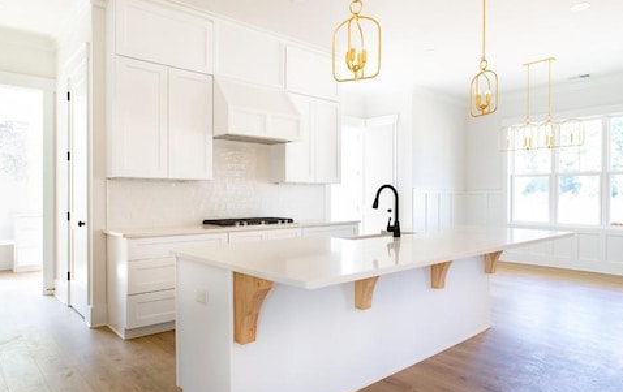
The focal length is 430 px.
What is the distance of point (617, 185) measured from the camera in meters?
5.97

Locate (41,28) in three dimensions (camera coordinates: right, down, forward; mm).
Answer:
(-2773, -1722, 4590)

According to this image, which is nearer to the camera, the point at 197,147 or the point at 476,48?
the point at 197,147

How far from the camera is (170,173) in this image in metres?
3.93

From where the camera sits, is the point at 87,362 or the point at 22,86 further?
the point at 22,86

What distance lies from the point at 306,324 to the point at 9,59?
179 inches

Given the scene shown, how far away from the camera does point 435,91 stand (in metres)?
6.91

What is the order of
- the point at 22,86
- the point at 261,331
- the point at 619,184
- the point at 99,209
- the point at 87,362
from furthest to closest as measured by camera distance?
1. the point at 619,184
2. the point at 22,86
3. the point at 99,209
4. the point at 87,362
5. the point at 261,331

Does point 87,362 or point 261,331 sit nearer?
point 261,331

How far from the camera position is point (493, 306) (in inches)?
166

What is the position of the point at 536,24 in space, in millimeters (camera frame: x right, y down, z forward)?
(2242, -1709, 4225)

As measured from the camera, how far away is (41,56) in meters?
4.90

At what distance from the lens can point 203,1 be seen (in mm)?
3914

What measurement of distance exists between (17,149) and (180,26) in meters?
4.65

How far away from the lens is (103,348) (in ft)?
10.6

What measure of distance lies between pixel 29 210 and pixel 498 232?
23.0 feet

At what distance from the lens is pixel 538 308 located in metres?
4.16

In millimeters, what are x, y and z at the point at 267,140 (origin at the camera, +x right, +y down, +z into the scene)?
(-455, -587, 4571)

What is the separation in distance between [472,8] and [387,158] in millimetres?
3141

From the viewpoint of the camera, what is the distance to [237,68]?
438 centimetres

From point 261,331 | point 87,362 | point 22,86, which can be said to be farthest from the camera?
point 22,86

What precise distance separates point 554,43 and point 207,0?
3.75 m

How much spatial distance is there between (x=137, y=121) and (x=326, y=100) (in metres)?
2.23
